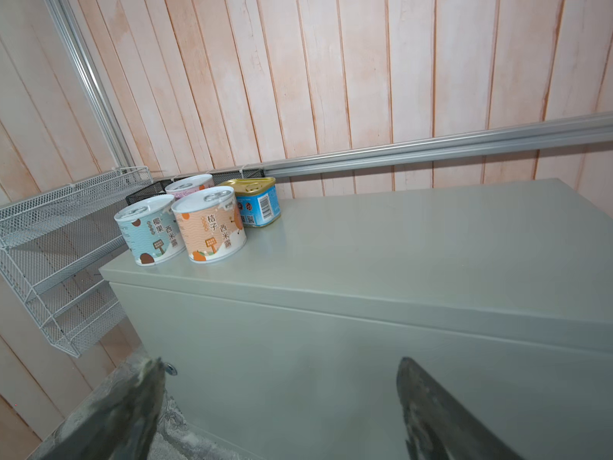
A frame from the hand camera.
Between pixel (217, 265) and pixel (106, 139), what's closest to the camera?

Pixel (217, 265)

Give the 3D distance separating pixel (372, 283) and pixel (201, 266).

Approx. 18.5cm

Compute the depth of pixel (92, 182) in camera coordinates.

Approx. 59.4cm

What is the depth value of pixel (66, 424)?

Approx. 51.9cm

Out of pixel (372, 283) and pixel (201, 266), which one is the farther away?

Pixel (201, 266)

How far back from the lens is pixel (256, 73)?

Approx. 50.7cm

